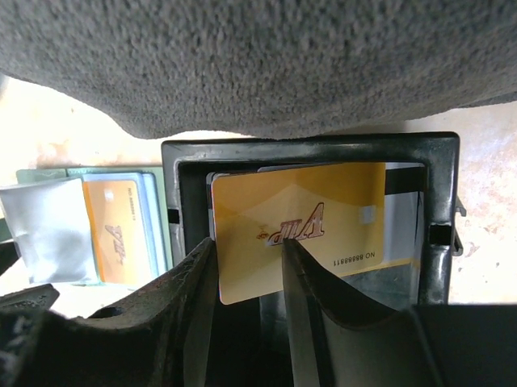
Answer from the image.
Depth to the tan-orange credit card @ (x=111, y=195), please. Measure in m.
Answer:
0.266
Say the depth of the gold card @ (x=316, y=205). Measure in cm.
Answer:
14.2
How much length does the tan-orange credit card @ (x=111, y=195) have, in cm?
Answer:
8.4
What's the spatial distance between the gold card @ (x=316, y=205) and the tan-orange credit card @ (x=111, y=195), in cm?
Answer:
18.4
